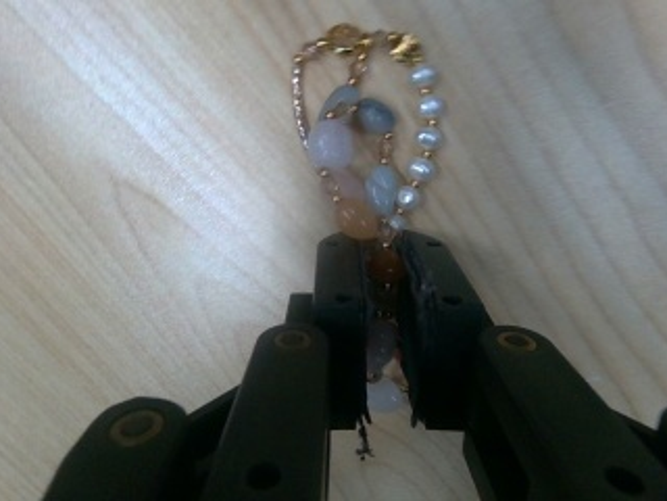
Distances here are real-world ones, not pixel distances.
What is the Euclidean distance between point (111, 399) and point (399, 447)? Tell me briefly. Straight line: 0.08m.
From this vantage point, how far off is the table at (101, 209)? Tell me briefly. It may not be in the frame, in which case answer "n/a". Looks like 0.11m.
